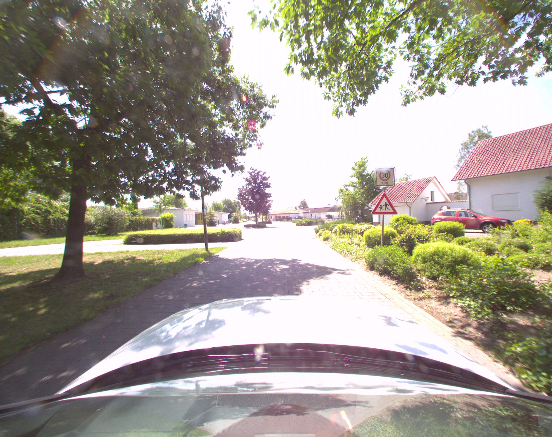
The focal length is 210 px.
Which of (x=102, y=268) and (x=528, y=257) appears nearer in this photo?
(x=528, y=257)

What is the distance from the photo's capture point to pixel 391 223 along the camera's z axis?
10.4 m

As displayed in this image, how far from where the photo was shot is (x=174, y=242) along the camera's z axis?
1291 cm

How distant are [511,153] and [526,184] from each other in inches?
144

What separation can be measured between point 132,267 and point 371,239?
866 cm

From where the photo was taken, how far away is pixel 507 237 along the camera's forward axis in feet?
25.9

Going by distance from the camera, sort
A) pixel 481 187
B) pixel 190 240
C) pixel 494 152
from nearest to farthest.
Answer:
1. pixel 190 240
2. pixel 481 187
3. pixel 494 152

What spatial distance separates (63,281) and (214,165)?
15.8ft

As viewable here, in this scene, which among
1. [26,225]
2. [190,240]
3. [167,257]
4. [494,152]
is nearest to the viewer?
[167,257]

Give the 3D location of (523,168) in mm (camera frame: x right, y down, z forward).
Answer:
(17771, -3527, 15064)

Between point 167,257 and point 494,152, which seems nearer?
point 167,257

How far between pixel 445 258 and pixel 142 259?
9.84m

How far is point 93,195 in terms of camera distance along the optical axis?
20.4 ft

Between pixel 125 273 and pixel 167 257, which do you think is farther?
pixel 167 257

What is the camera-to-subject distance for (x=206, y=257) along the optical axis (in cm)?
835

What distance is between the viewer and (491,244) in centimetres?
761

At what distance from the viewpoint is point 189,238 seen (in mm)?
13551

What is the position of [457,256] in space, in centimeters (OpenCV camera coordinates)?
(380, 83, 442)

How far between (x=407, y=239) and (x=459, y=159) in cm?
3636

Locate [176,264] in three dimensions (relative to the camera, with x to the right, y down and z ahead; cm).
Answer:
(-359, 160, 717)

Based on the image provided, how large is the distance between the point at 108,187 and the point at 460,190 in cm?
4141

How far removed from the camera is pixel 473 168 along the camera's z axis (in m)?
18.3

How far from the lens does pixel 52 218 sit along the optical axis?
16.4 meters
